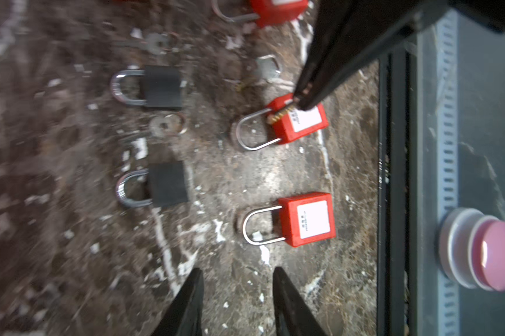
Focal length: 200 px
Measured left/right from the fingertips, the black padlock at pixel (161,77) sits 5.6 centimeters left.
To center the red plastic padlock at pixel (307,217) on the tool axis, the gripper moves 6.5 centimeters right and 2.8 centimeters down.
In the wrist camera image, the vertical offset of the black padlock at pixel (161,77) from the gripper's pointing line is 7.7 centimeters up.
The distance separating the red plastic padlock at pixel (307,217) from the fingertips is 10.2 centimeters.
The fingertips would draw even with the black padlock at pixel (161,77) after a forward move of 10.5 centimeters.
